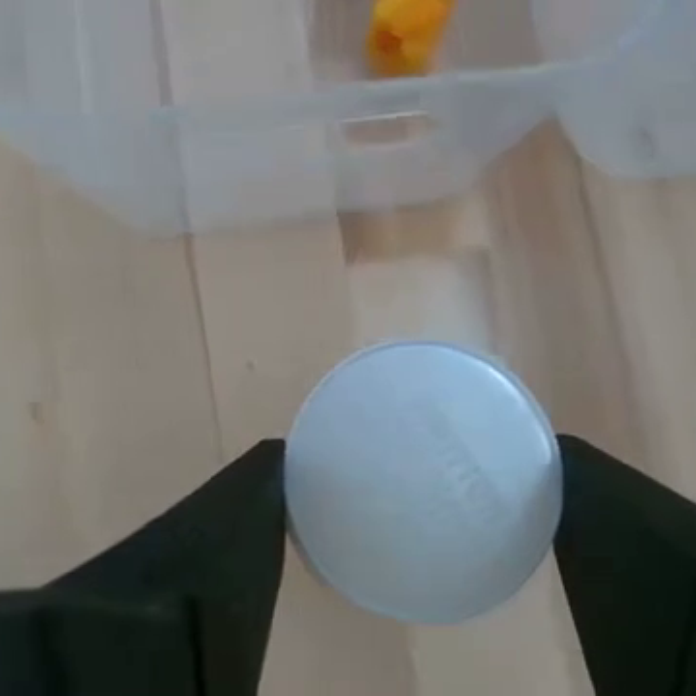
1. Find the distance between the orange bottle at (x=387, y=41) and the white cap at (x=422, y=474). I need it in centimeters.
14.3 cm
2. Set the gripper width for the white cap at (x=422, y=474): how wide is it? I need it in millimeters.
42 mm
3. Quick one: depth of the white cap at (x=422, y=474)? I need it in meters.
0.097 m
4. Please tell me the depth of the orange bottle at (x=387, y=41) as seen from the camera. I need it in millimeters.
186 mm
